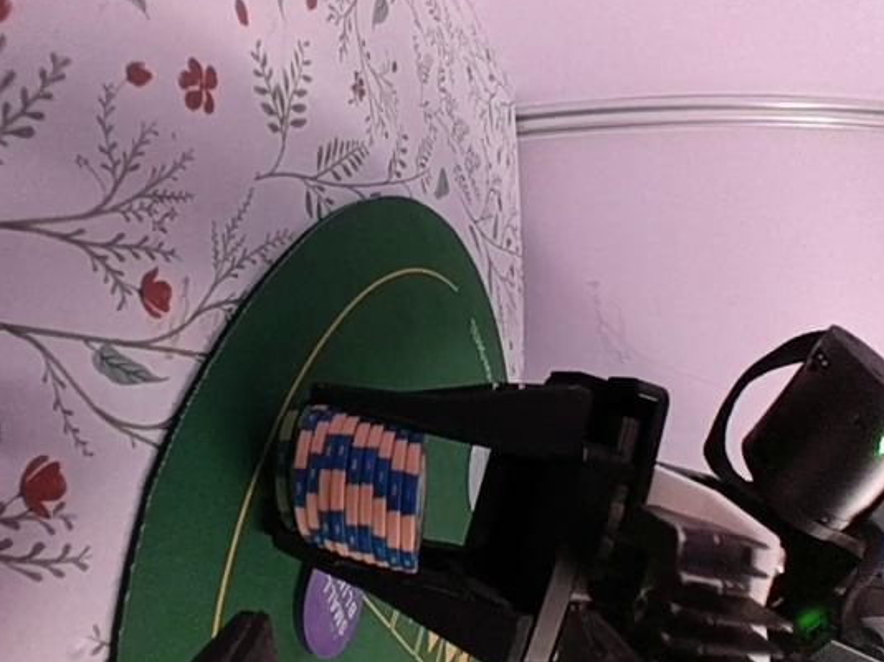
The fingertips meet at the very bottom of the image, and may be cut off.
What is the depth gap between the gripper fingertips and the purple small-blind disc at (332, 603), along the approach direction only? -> Approx. 7.1 centimeters.
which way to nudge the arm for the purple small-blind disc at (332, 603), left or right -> Going by the photo, left.
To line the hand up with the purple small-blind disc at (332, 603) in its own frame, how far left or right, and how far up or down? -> The gripper should go 3.2 centimeters to the left and 7.7 centimeters down.
